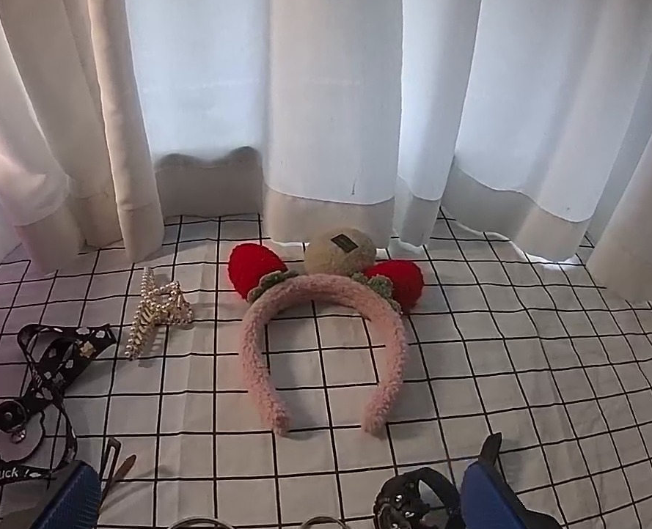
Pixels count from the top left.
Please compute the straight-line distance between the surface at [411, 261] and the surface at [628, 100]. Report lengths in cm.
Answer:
Around 31.5 cm, point to point.
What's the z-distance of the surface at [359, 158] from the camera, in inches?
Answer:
It's 16.3 in away.
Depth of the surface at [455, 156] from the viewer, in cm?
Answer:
The surface at [455, 156] sits about 50.6 cm away.
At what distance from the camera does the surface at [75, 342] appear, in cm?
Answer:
It's 37.7 cm away.
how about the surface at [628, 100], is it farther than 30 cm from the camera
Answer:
Yes
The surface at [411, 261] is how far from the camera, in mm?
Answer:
Roughly 466 mm from the viewpoint.
